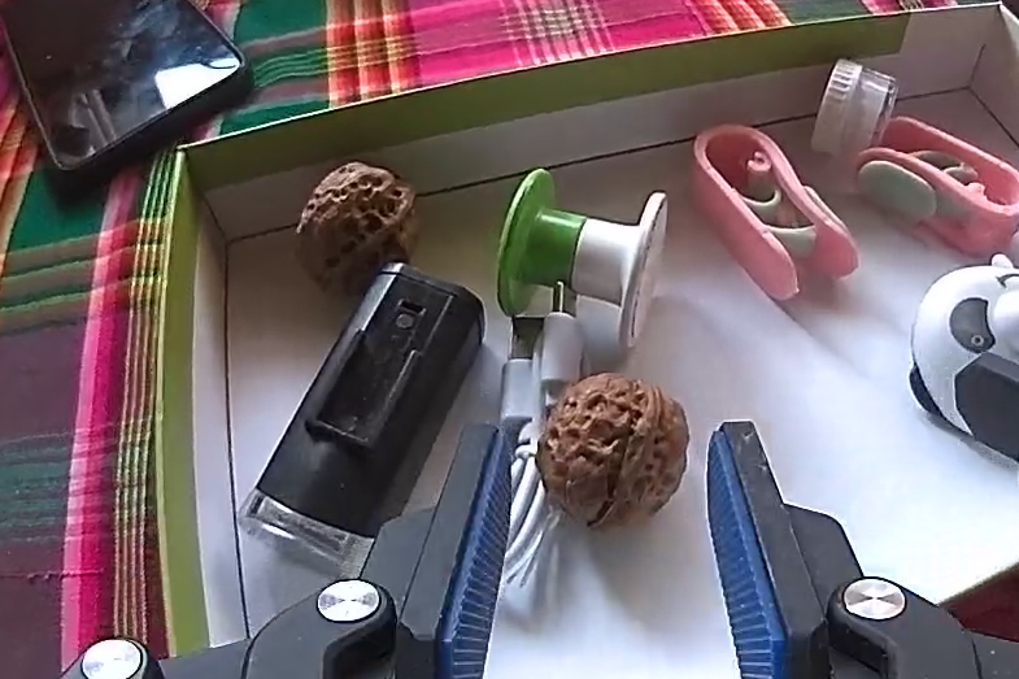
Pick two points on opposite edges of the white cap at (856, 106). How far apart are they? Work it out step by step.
Real size ≈ 2.7 cm
Endpoints: (837, 159), (871, 67)
Size in pixels = √((871 − 837)² + (159 − 67)²) = 98 px
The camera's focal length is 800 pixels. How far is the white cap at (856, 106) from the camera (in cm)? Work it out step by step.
Depth = focal length × real size / size in pixels = 800 × 2.7 / 98 = 22.0 cm
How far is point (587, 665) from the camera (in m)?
0.135
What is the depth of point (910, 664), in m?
0.068
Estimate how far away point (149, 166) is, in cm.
21.9
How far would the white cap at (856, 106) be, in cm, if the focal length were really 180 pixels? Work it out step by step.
Depth = focal length × real size / size in pixels = 180 × 2.7 / 98 = 5.0 cm
